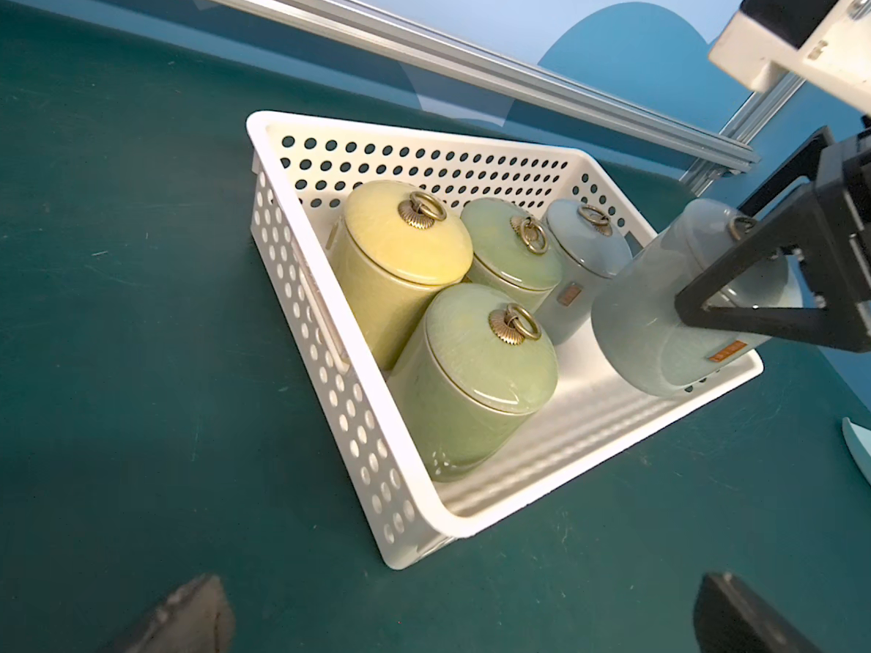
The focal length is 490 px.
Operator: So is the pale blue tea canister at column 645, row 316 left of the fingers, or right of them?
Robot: right
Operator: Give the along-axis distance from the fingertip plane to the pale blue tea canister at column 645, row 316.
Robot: 17.2 cm
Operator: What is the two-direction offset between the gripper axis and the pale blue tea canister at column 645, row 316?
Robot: right by 9.9 cm, then down by 3.9 cm
